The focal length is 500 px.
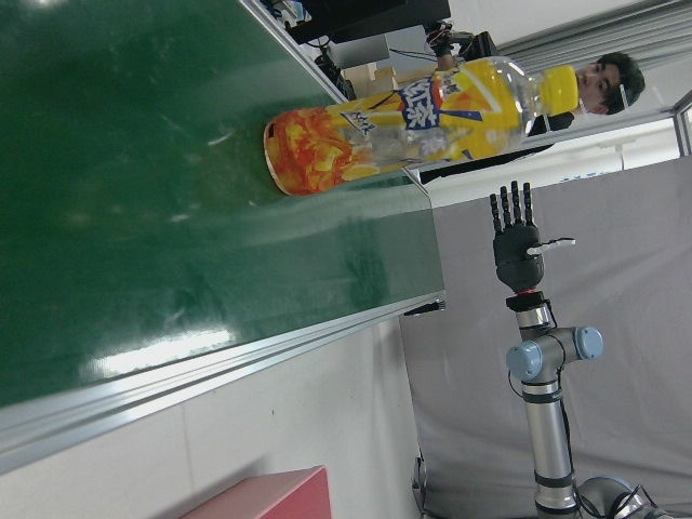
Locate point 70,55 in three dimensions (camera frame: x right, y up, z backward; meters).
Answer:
(-0.109, 0.080, -0.194)

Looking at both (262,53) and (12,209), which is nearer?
(12,209)

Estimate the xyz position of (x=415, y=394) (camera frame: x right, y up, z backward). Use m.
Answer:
(0.223, -0.445, -1.646)

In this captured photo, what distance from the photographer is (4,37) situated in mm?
167

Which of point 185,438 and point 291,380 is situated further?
point 291,380

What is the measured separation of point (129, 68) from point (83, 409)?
0.15 metres

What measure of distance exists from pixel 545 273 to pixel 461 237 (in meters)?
0.28

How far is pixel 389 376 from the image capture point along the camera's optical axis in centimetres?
142.7

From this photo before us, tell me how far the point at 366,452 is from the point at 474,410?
1.927ft

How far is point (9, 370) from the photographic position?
0.15 meters

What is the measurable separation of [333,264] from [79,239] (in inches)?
12.29

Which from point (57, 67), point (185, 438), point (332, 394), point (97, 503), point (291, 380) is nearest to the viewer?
point (57, 67)

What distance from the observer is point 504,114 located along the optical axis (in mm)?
333

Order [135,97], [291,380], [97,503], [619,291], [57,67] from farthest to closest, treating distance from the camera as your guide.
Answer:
[619,291], [291,380], [97,503], [135,97], [57,67]

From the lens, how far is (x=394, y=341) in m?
1.55

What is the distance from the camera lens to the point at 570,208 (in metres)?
1.53

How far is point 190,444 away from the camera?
555 millimetres

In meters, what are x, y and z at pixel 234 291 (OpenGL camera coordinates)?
(-0.066, -0.019, -0.291)

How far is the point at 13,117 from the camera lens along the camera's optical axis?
0.17 metres

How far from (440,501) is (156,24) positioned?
1.65m

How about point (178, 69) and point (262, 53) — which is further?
point (262, 53)

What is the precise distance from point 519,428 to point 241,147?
1.47 meters

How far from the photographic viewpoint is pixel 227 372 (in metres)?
0.27
